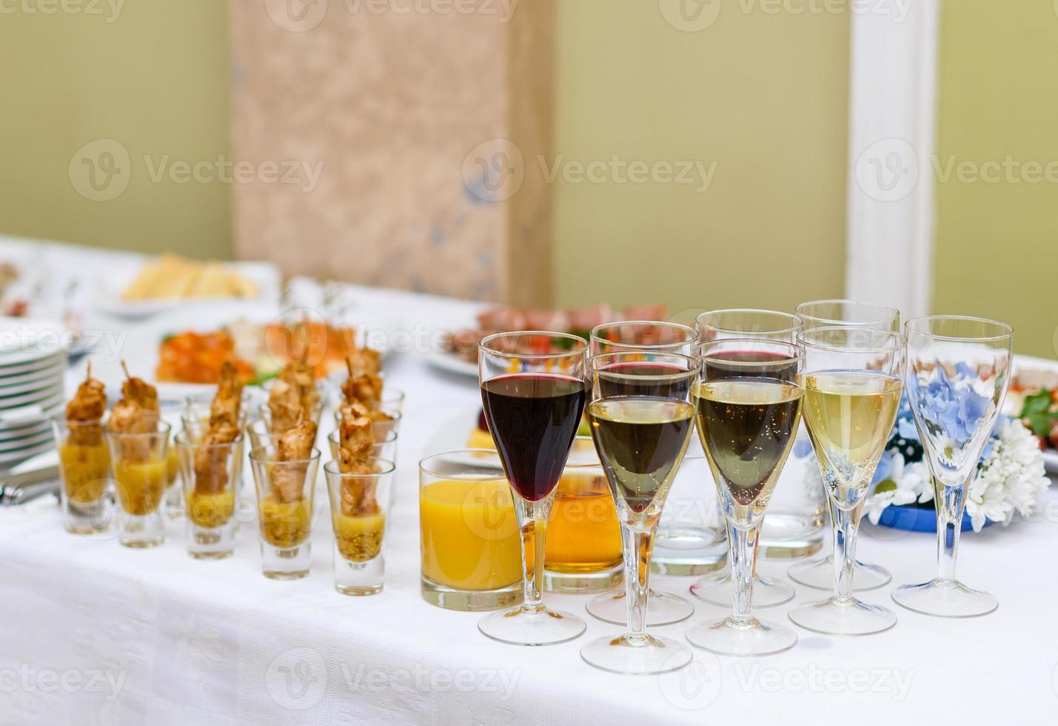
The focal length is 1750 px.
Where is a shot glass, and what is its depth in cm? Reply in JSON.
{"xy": [360, 526], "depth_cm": 107.5}
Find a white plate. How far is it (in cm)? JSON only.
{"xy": [155, 307], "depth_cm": 197.8}
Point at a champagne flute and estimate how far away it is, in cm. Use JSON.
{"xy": [641, 486], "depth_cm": 96.6}
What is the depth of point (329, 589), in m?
1.094
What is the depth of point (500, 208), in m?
2.460
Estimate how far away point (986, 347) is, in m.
1.021
